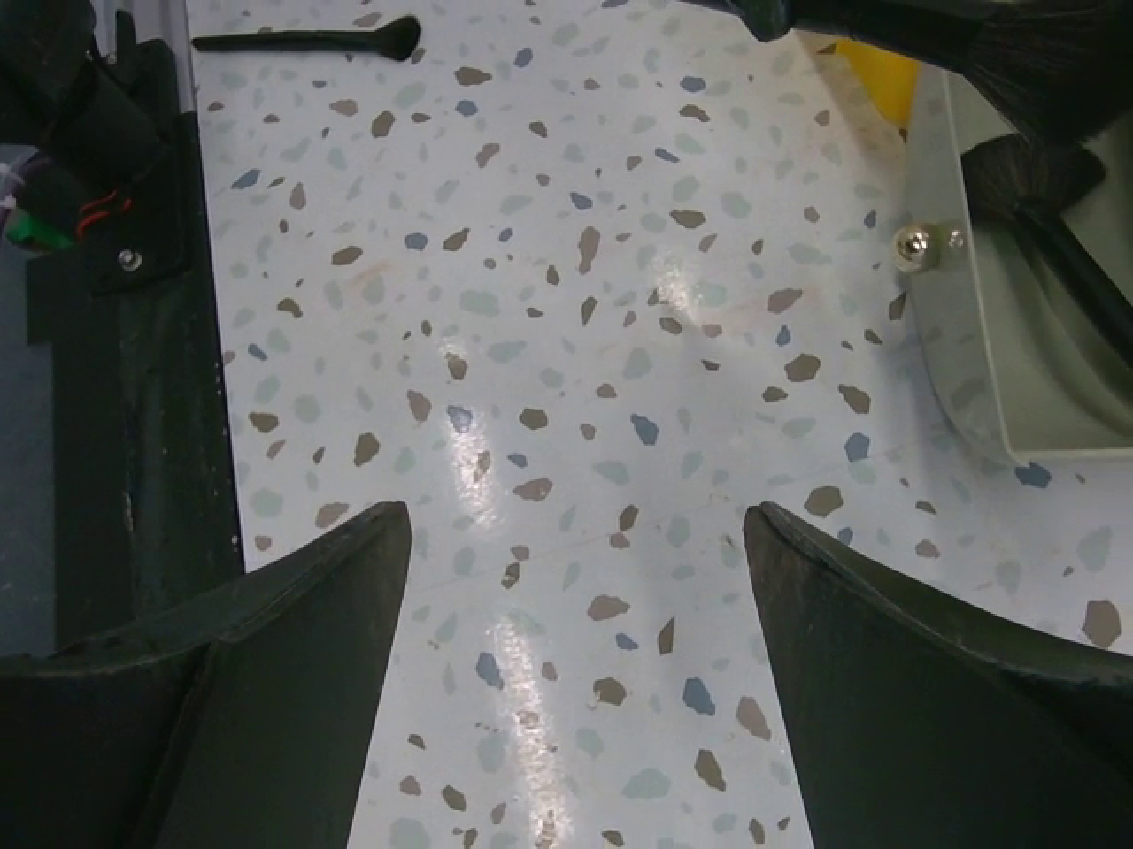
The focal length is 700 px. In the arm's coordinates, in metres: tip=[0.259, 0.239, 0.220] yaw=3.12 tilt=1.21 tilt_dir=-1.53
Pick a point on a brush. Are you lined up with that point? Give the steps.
Brush: at (1020, 184)
Spot straight below the gripper: (644, 604)
Offset right in the picture ≈ 0.190 m
Offset up in the picture ≈ 0.189 m
Picture right, in the arm's axes = (cos(yaw), sin(yaw)) = (cos(3.12), sin(3.12)) = (-1.000, 0.022)
Picture up, in the arm's axes = (-sin(yaw), cos(yaw)) = (-0.022, -1.000)
Move = offset right × picture right + offset up × picture up = 0.190 × (-1.000, 0.022) + 0.189 × (-0.022, -1.000) = (-0.194, -0.185) m
New position = tip + move = (0.259, 0.239) + (-0.194, -0.185) = (0.065, 0.054) m
Length of the move = √((-0.194)² + (-0.185)²) = 0.268 m
Lined up (within 0.02 m)? 0.268 ≥ 0.02, so no
